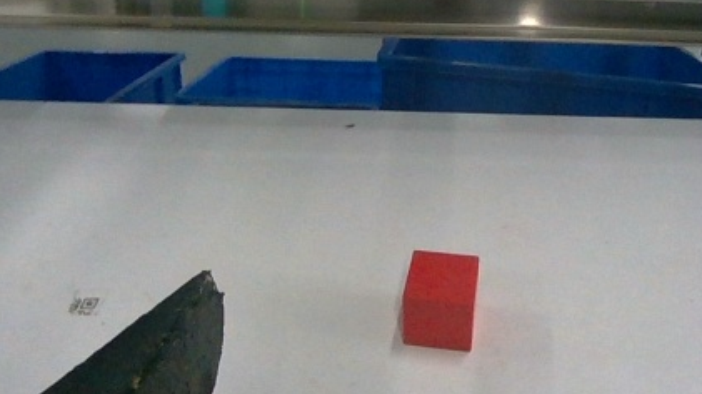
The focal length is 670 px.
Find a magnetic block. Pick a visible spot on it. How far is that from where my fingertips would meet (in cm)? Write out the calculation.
Where the fingertips would meet: at (498, 304), depth ≈ 10.1 cm
Magnetic block: at (441, 299), depth ≈ 32.4 cm
Ahead = object depth − fingertip depth = 32.4 − 10.1 = 22.3 cm
Right of the fingertips ≈ -0.8 cm
Down from the fingertips ≈ 4.8 cm
Total distance = √(ahead² + right² + down²) = √(22.3² + (-0.8)² + 4.8²) = 22.8 cm
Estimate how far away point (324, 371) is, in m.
0.33
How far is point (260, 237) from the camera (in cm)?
41.5
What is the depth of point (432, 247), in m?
0.41
